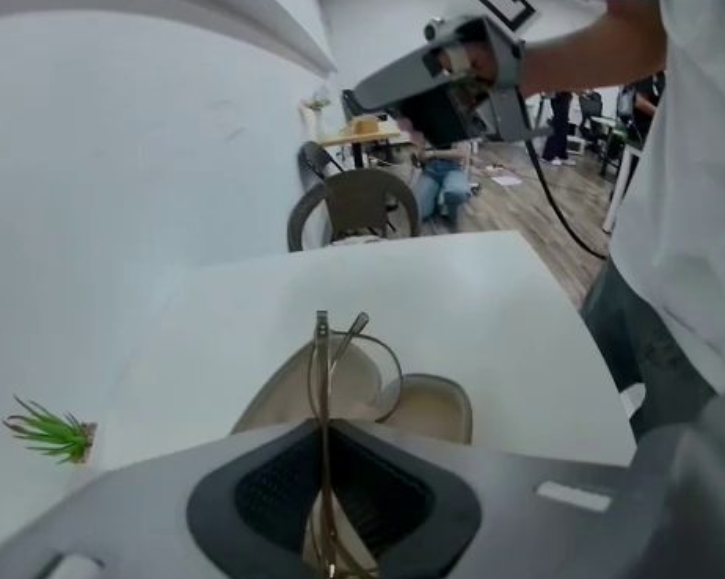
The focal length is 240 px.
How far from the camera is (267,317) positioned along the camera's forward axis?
28.8 centimetres

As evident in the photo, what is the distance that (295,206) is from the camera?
1042 mm

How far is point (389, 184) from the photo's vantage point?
3.220 ft

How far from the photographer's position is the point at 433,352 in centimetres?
22.9

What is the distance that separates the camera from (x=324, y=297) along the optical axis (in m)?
0.302

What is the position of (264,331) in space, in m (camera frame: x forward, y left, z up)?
(0.273, 0.121, -0.053)

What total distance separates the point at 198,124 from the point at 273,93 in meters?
0.753

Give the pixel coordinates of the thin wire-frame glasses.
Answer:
[349,353]

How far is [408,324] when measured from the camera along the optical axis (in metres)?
0.257

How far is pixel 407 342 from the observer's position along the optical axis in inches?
9.47

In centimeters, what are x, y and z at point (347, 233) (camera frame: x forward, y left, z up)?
(118.5, 7.2, 28.8)

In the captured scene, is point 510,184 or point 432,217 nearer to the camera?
point 432,217

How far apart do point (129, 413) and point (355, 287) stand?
0.350 m

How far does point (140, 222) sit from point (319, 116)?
1522 mm

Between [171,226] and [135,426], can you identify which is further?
[171,226]

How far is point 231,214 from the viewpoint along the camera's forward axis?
58.4cm

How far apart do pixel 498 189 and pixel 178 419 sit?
263.3 centimetres

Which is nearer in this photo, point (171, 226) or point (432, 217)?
point (171, 226)
